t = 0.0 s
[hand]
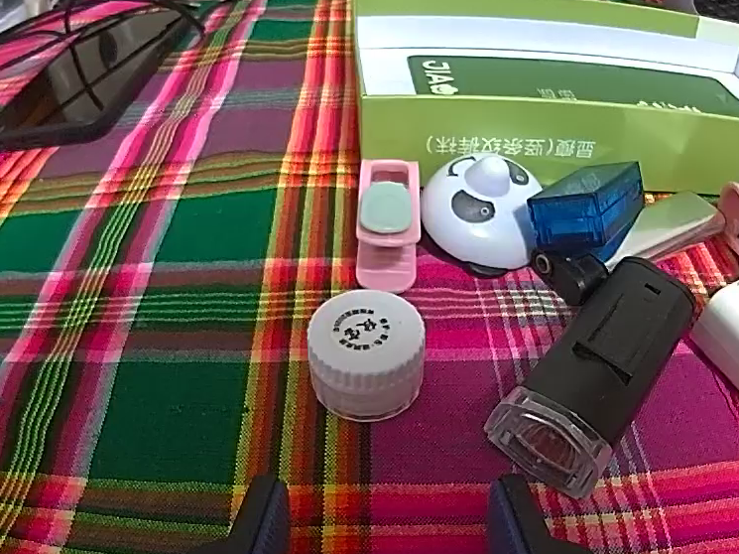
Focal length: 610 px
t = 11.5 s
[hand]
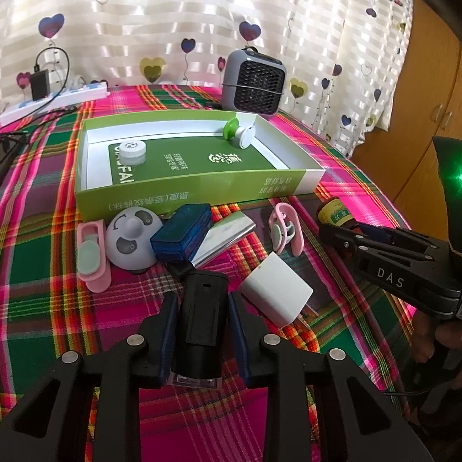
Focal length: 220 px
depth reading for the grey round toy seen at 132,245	13.0 cm.
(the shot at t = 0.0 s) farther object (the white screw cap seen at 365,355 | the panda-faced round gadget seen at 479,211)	The panda-faced round gadget.
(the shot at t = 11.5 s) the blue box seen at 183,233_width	2.8 cm.
